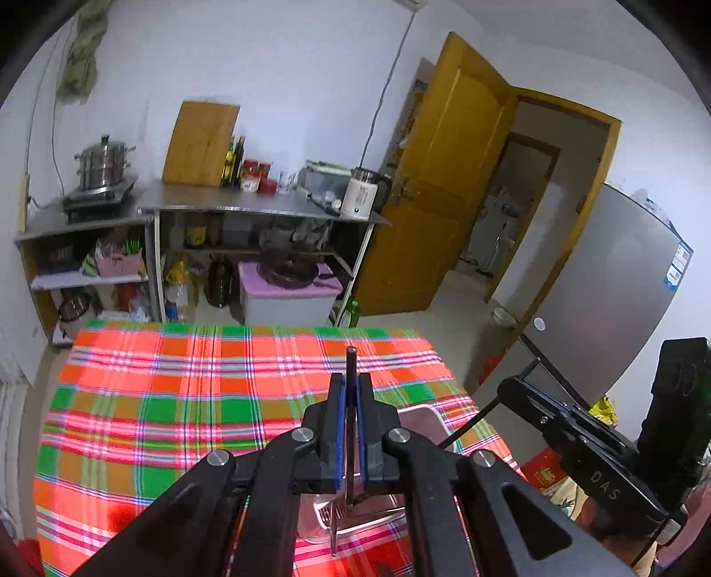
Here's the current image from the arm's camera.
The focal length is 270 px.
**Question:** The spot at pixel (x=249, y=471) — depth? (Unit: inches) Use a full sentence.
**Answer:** Looking through the camera, the spot at pixel (x=249, y=471) is about 2.5 in away.

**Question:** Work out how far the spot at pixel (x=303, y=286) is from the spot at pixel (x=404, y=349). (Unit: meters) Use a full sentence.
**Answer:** distance from the spot at pixel (x=303, y=286) to the spot at pixel (x=404, y=349) is roughly 0.892 m

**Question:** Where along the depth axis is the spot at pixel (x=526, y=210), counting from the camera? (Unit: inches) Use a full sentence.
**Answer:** From the viewpoint of this photo, the spot at pixel (x=526, y=210) is 119.0 in away.

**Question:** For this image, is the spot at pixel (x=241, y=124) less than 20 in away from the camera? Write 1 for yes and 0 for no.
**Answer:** 0

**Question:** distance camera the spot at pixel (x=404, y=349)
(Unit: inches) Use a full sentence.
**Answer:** The distance between the lens and the spot at pixel (x=404, y=349) is 23.2 in.

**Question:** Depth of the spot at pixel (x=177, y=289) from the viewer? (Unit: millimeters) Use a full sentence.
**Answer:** The spot at pixel (x=177, y=289) has a depth from the camera of 1169 mm.

